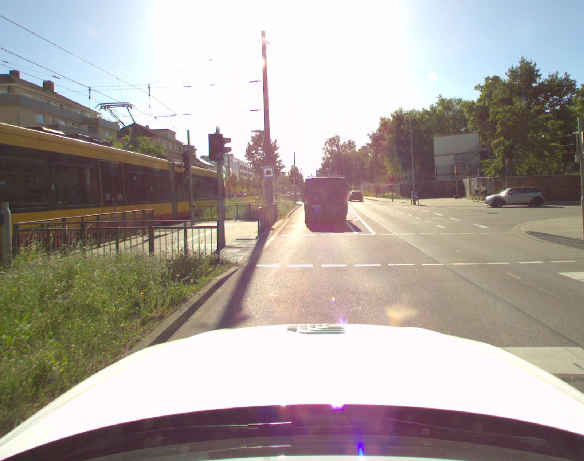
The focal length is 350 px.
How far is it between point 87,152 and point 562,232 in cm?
1555

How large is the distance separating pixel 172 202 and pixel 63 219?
8.93m

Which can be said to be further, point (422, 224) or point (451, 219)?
point (451, 219)

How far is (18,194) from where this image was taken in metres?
9.81

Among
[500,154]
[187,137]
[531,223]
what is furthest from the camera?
[500,154]

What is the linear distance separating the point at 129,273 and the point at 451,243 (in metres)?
8.16

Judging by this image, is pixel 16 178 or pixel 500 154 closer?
pixel 16 178

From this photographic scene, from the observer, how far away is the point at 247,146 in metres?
28.0

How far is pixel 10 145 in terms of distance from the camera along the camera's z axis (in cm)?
854

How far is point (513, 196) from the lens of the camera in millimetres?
24013

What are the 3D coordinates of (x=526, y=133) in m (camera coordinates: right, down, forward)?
(19.89, -8.00, 27.99)

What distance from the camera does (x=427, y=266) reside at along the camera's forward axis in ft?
23.6

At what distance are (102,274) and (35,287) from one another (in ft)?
2.43

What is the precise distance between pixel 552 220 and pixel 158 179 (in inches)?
710

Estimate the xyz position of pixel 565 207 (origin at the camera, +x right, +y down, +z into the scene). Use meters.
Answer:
(17.47, -1.44, 21.52)

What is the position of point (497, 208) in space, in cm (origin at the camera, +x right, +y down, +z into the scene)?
(1387, -146, 2295)

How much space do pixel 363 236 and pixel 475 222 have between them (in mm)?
6703

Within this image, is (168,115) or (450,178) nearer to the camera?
(168,115)

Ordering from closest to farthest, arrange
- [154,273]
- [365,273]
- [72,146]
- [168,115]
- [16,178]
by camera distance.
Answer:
[154,273]
[365,273]
[16,178]
[72,146]
[168,115]

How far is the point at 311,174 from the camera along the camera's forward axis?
16.0 meters

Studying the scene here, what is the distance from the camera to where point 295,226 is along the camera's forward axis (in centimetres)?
1546

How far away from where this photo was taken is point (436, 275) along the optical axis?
20.5 ft

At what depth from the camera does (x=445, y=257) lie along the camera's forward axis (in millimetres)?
7944
